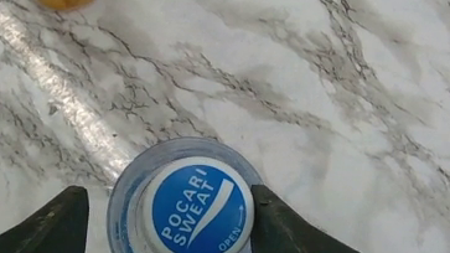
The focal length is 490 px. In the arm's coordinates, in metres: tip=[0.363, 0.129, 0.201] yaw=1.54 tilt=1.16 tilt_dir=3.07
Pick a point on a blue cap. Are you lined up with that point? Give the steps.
Blue cap: at (196, 210)
Going straight down, the gripper lands at: (166, 198)
Gap right in the picture ≈ 0.007 m
Gap up in the picture ≈ -0.006 m
Picture right, in the arm's axes = (cos(yaw), sin(yaw)) = (cos(1.54), sin(1.54)) = (0.031, 1.000)
Picture up, in the arm's axes = (-sin(yaw), cos(yaw)) = (-1.000, 0.031)
Move = gap right × picture right + gap up × picture up = 0.007 × (0.031, 1.000) + (-0.006) × (-1.000, 0.031) = (0.006, 0.007) m
Target = tip + move = (0.363, 0.129) + (0.006, 0.007) = (0.369, 0.136) m
Length of the move = √(0.006² + 0.007²) = 0.009 m
Lined up (within 0.02 m)? 0.009 < 0.02, so yes
